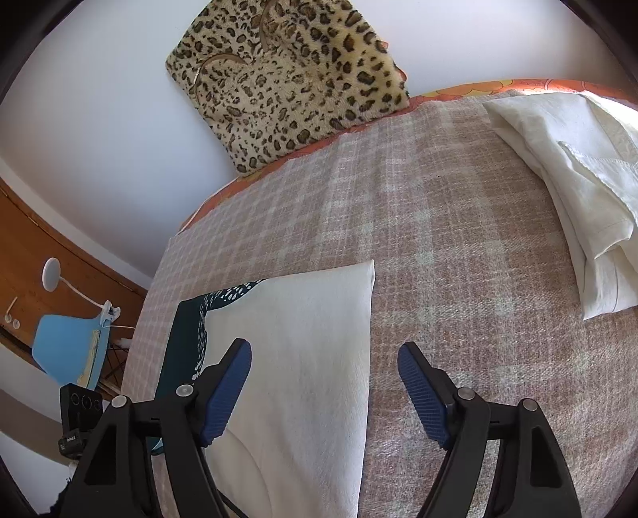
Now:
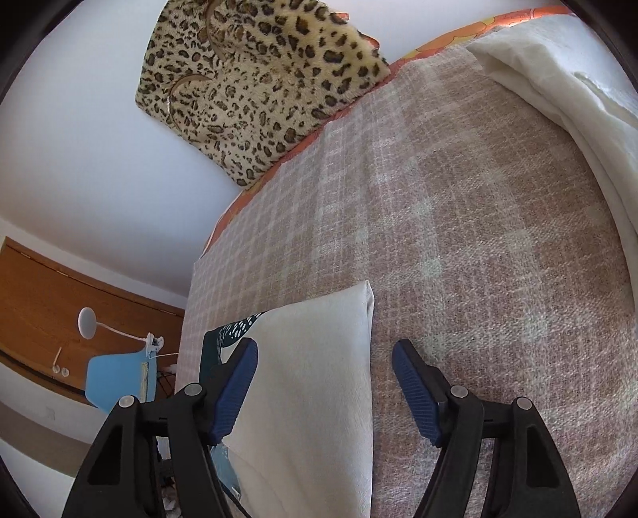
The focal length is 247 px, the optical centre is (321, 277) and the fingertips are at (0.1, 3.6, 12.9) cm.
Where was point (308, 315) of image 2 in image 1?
[311, 284]
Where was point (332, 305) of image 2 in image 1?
[339, 275]
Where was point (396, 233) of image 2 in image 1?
[399, 230]
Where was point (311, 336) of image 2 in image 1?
[311, 303]
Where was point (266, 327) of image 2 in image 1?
[262, 295]
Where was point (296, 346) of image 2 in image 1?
[294, 314]
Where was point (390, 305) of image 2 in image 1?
[388, 283]
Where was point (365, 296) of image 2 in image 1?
[371, 271]
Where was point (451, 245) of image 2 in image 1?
[443, 244]
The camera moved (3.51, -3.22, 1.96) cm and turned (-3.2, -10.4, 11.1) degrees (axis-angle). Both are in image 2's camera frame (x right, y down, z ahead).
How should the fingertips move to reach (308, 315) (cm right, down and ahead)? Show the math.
In image 1: (311, 284)
Lens distortion: small
With the camera's turn undone = (311, 284) rotated by (3.2, 10.4, -11.1) degrees = (356, 268)
Disparity in x = 356 - 308 = 48 px
Pixels from centre = 356 - 321 = 35 px
Depth = (focal length × move right - pixels from centre × move ahead) / disparity = (247 × 3.51 - 35 × 1.96) / 48 = (866.97 - 68.6) / 48 = 798.37 / 48 = 16.6 cm
Right of the camera = (x - centre x) × depth / focal length = (308 - 321) × 16.6 / 247 = -0.9 cm
Down from the camera = (y - centre y) × depth / focal length = (315 - 277) × 16.6 / 247 = 2.6 cm
From the fingertips = (right, down, depth) - fingertips = (-0.9, 2.6, 16.6) - (0.1, 3.6, 12.9) = (-1.0, -1.0, 3.7) cm
Would the fingertips close on that exact spot? no
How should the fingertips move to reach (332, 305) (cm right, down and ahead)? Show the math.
In image 1: (339, 275)
Lens distortion: small
With the camera's turn undone = (339, 275) rotated by (3.2, 10.4, -11.1) degrees = (383, 253)
Disparity in y = 253 - 305 = -52 px
Pixels from centre = 253 - 277 = -24 px
Depth = (focal length × move down - pixels from centre × move ahead) / disparity = (247 × (-3.22) - (-24) × 1.96) / (-52) = (-795.34 - (-47.04)) / (-52) = -748.3 / (-52) = 14.4 cm
Right of the camera = (x - centre x) × depth / focal length = (332 - 321) × 14.4 / 247 = 0.6 cm
Down from the camera = (y - centre y) × depth / focal length = (305 - 277) × 14.4 / 247 = 1.6 cm
From the fingertips = (right, down, depth) - fingertips = (0.6, 1.6, 14.4) - (0.1, 3.6, 12.9) = (0.5, -2.0, 1.5) cm
Would the fingertips close on that exact spot? no
